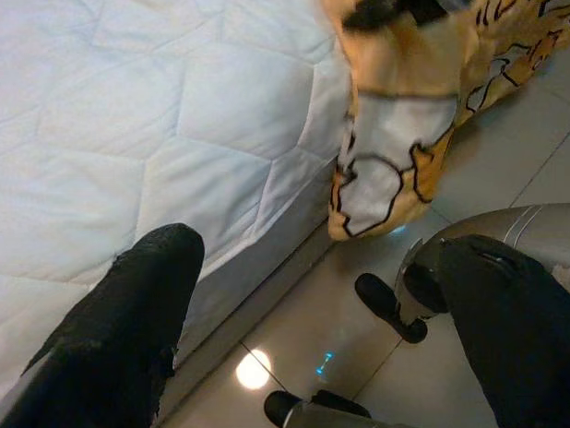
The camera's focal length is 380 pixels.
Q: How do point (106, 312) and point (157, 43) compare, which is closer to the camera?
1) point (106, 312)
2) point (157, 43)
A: 1
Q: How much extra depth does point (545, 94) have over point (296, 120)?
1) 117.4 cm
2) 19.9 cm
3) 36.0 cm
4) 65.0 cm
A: 4
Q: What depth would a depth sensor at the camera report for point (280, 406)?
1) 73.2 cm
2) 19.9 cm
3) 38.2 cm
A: 1
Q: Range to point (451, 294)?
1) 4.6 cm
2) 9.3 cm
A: 2
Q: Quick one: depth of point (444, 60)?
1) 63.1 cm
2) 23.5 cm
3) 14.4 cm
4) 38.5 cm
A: 4
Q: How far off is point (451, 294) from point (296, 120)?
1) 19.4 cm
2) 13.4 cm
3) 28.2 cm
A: 3
